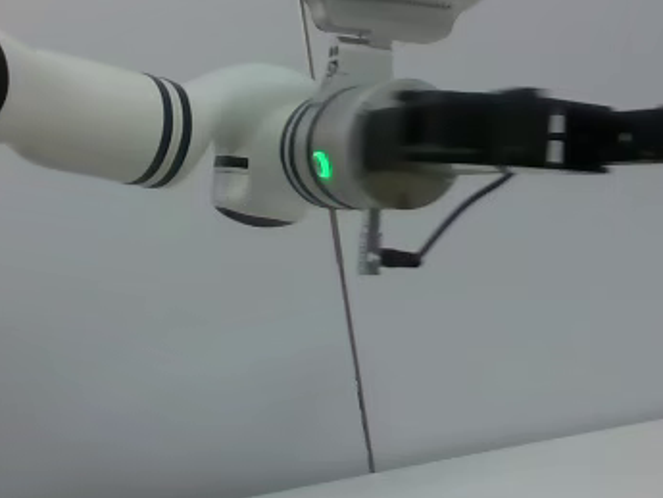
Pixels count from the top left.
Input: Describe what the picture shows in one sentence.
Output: A white jointed robot arm reaches in from the left with a black attachment extending to the right, against a grey background with a thin dark line running down it and a white surface at the bottom right.
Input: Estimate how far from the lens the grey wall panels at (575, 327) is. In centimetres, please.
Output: 91.5
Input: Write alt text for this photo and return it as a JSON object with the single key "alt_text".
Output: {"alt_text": "A white robot arm with dark bands and a black attachment in front of a plain grey background."}
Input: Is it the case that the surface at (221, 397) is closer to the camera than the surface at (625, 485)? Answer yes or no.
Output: no
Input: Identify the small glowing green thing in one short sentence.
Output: It is a ring-shaped light on the robot arm.
